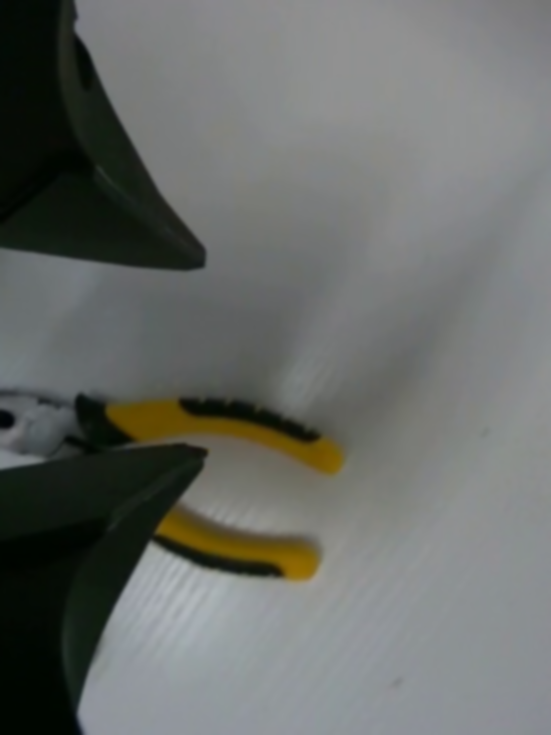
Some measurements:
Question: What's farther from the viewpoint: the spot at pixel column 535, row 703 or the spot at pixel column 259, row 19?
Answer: the spot at pixel column 259, row 19

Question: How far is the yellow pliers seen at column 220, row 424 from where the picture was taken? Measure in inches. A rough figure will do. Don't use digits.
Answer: eight inches

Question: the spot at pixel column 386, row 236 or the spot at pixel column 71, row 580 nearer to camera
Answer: the spot at pixel column 71, row 580

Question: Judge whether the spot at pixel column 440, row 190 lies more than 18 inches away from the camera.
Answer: no

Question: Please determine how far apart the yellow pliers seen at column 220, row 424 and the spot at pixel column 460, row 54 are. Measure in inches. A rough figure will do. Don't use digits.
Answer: six inches

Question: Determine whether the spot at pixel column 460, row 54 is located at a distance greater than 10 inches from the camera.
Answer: no

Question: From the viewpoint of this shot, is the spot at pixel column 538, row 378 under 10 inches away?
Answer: yes

